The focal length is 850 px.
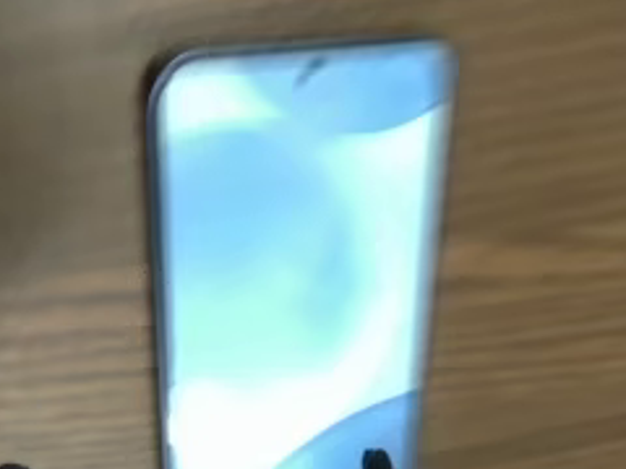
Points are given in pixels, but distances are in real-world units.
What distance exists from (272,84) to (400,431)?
0.113 m

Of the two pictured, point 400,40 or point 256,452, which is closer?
point 400,40

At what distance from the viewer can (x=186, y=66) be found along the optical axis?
7.18 inches

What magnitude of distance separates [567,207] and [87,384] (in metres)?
0.147

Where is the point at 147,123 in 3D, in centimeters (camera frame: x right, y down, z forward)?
(-3.8, -2.5, 19.1)

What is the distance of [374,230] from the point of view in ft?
0.722

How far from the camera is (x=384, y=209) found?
219mm

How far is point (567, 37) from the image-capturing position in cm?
23.5

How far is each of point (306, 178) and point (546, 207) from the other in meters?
0.085

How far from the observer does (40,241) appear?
0.191m

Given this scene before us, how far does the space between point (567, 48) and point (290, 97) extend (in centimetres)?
8.6

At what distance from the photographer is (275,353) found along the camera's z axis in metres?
0.222

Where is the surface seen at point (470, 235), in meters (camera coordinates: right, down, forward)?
(0.043, 0.000, 0.246)

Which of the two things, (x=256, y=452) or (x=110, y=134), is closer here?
(x=110, y=134)

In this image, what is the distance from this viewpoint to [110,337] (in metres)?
0.208

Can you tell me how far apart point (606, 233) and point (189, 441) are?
0.463 ft

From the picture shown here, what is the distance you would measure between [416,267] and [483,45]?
0.060m

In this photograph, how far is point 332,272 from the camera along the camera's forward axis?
0.220 m

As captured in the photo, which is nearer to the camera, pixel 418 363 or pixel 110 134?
pixel 110 134

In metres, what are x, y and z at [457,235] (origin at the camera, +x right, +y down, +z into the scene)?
(0.039, 0.000, 0.244)

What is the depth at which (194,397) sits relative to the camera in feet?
0.711
